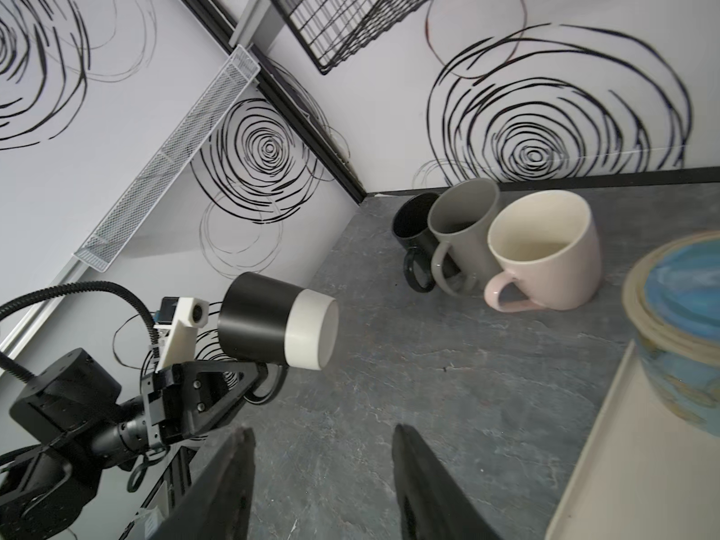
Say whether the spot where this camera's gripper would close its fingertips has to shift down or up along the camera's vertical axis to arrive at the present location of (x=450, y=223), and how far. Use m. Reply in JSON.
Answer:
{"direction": "up", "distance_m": 0.106}

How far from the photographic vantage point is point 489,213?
33.2 centimetres

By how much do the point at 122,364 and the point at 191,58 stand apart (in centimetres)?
59.4

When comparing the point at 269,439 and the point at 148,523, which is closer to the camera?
the point at 269,439

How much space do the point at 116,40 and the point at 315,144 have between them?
1.363ft

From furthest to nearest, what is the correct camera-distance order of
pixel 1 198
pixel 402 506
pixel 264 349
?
pixel 1 198, pixel 264 349, pixel 402 506

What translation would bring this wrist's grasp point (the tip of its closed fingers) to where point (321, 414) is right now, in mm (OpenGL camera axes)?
(-50, -161, -374)

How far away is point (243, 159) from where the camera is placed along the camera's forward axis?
651 mm

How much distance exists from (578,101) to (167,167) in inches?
25.32

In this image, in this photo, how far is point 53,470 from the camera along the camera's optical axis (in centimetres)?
25.4

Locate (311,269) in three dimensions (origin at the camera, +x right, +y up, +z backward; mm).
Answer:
(-132, 2, -785)

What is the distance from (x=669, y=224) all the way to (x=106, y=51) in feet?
2.732

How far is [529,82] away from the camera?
405mm

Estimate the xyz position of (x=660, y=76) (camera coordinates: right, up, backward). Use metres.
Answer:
(0.291, 0.178, -0.335)

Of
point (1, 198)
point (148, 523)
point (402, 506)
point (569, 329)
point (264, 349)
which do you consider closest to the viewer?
point (402, 506)

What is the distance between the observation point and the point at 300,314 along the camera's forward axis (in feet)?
0.918

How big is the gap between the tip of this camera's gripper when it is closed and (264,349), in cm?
20.5

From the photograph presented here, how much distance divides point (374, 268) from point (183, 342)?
0.360 metres

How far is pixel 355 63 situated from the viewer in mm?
529

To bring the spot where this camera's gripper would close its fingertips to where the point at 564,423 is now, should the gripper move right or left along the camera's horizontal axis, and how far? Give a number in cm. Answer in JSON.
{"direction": "right", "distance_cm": 19.3}

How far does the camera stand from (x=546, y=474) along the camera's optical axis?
28.2cm

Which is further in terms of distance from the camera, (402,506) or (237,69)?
(237,69)

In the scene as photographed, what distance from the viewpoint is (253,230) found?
68.7 cm

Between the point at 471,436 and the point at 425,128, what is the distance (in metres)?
0.459

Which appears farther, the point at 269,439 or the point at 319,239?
the point at 319,239

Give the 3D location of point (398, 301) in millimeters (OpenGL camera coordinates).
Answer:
(59, -48, -503)

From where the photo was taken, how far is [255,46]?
23.73 inches
